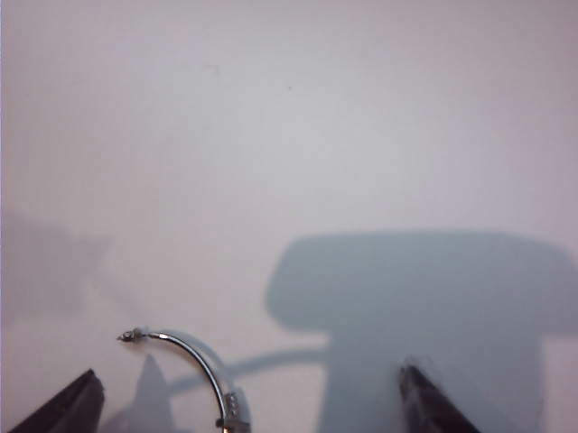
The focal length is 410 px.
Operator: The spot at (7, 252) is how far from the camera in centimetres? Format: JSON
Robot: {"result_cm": 13.9}
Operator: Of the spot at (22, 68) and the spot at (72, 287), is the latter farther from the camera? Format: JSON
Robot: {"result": false}
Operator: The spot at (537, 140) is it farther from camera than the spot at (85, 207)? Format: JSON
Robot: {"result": false}
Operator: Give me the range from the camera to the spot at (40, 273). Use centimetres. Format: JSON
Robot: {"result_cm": 13.4}
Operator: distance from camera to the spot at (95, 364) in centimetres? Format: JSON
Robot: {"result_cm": 12.2}
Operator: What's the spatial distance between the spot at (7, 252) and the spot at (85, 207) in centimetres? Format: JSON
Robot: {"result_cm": 3.1}
